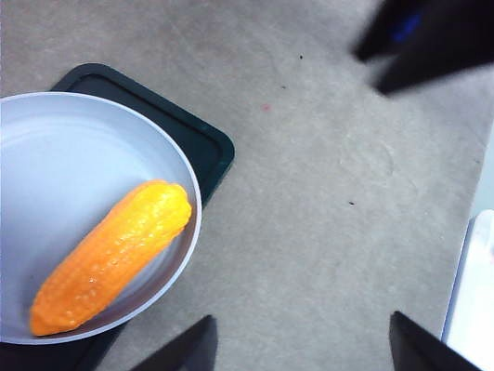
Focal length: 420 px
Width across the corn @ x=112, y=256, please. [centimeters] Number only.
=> 4.4
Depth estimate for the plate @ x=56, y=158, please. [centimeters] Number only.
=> 35.1
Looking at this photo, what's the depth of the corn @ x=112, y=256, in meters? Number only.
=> 0.296
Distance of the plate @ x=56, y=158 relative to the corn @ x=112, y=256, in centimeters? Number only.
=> 11.9
